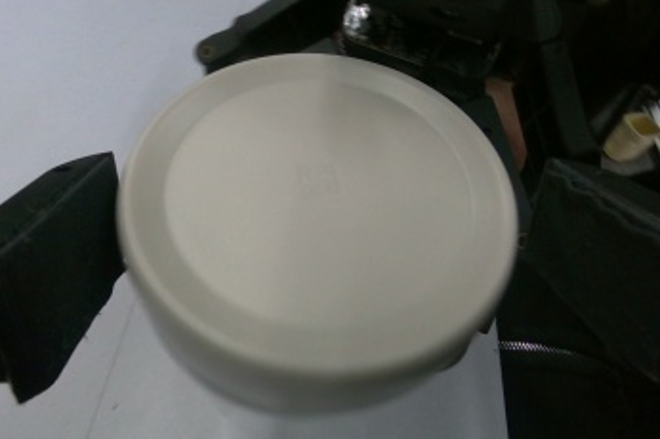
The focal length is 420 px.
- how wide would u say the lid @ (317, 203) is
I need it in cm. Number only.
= 7.2
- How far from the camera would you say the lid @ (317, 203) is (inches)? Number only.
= 3.1
